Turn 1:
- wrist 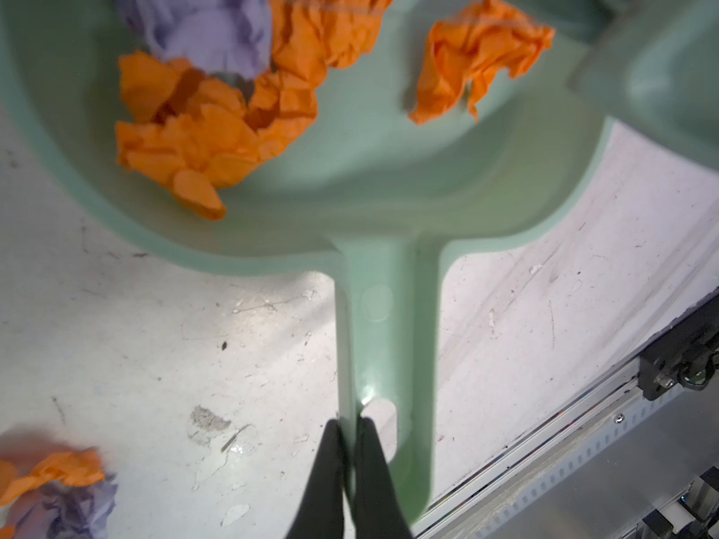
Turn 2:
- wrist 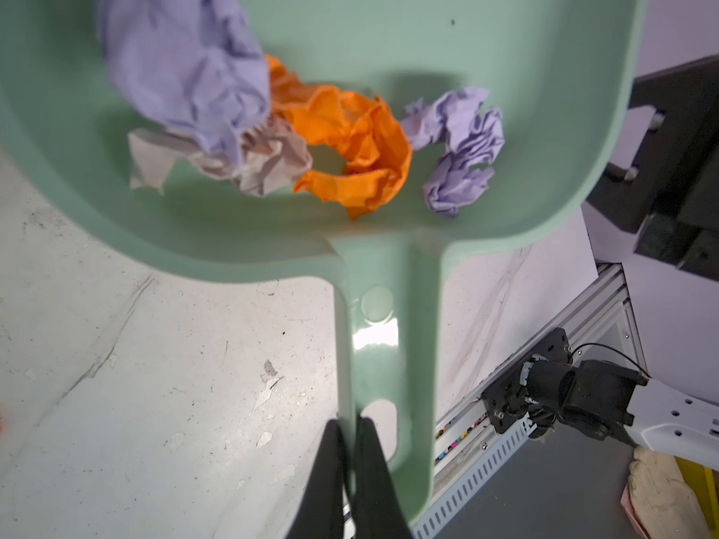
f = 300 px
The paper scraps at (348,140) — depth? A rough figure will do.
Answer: 0.09 meters
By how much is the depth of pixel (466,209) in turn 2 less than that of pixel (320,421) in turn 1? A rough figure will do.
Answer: 0.05 meters
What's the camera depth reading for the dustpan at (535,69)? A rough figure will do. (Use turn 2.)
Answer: 0.10 meters
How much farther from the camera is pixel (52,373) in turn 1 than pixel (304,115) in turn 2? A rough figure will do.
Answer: 0.02 meters
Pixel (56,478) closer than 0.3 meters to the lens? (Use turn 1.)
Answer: yes
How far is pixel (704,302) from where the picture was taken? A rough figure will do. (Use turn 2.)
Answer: 0.55 meters
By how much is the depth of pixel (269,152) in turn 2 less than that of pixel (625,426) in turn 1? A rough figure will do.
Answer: 0.23 meters
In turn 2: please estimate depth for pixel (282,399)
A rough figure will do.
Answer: 0.34 meters
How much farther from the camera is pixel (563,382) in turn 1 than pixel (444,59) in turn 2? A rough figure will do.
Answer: 0.13 meters
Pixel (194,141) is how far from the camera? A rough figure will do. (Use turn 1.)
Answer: 0.07 meters
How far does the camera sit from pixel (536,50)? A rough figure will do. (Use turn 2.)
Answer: 0.10 meters
